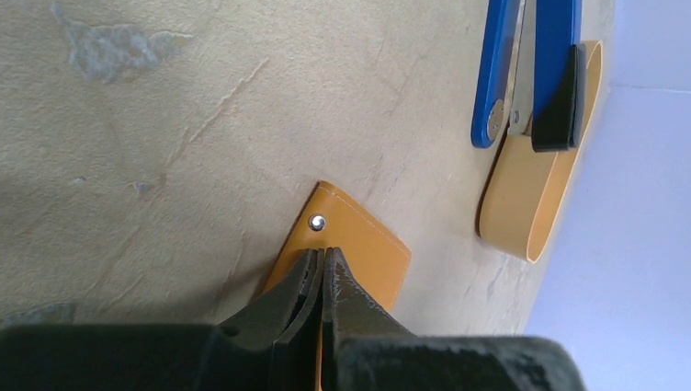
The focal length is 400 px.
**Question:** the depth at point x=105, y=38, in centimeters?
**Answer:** ~8.8 cm

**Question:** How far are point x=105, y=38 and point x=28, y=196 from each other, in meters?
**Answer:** ~0.039 m

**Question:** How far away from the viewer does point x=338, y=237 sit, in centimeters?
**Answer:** ~16.6 cm

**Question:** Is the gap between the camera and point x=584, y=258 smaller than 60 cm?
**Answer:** no

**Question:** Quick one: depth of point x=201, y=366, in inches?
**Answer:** ~1.2 in

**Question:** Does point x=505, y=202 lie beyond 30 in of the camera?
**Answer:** no

